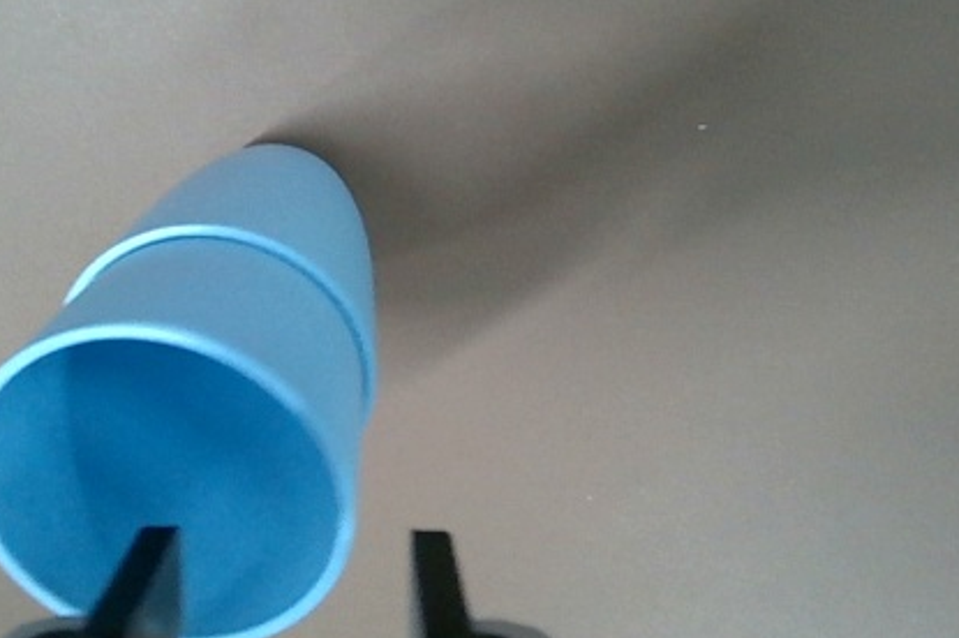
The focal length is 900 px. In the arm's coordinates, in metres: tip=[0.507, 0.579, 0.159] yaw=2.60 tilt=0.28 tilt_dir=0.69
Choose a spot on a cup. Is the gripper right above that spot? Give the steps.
Cup: at (197, 387)
Where the gripper would land: (305, 557)
Gap right in the image ≈ -0.037 m
Gap up in the image ≈ 0.000 m
Image right, in the arm's axes = (cos(yaw), sin(yaw)) = (cos(2.60), sin(2.60)) = (-0.857, 0.516)
Image up, in the arm's axes = (-sin(yaw), cos(yaw)) = (-0.516, -0.857)
Move = gap right × image right + gap up × image up = -0.037 × (-0.857, 0.516) + 0.000 × (-0.516, -0.857) = (0.032, -0.019) m
New position = tip + move = (0.507, 0.579) + (0.032, -0.019) = (0.539, 0.560) m
Distance to move = √(0.032² + (-0.019)²) = 0.037 m
Lined up (within 0.02 m)? 0.037 ≥ 0.02, so no
